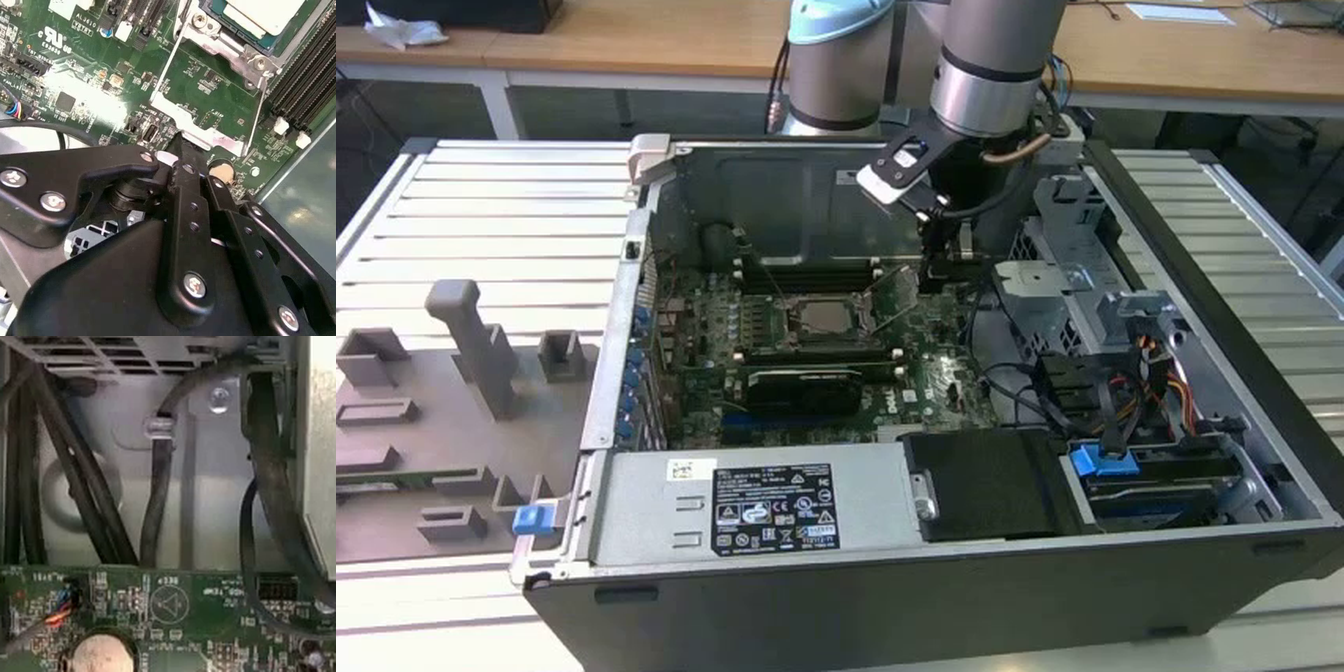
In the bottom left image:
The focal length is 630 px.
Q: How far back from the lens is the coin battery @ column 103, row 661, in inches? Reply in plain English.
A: It's about 7.9 inches away.
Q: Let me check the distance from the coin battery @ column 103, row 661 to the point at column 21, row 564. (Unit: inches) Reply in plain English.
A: My estimate is 1.6 inches.
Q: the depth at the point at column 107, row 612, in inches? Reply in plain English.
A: Roughly 8.1 inches.
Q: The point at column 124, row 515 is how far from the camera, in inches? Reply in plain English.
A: 8.7 inches from the camera.
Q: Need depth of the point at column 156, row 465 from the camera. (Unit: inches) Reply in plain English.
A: The camera is 8.6 inches from the point at column 156, row 465.
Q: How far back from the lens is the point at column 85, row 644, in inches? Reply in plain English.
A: Close to 7.9 inches.
